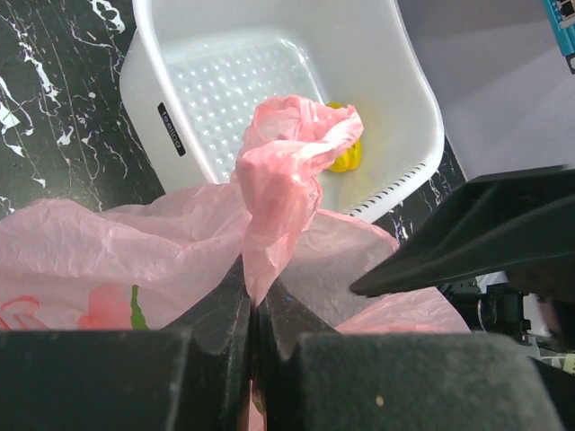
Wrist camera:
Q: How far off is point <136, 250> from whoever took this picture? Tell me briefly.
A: 18.5 cm.
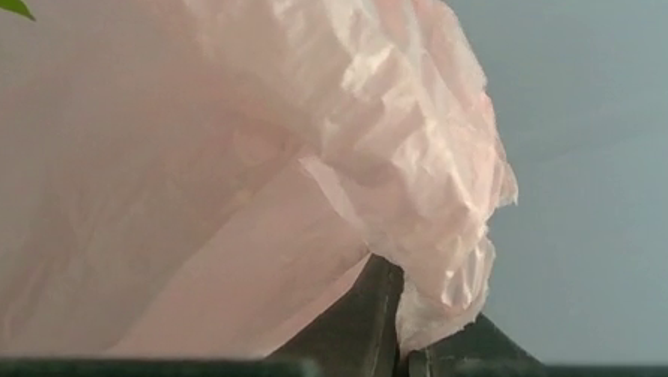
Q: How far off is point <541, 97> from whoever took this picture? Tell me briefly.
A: 71.2 cm.
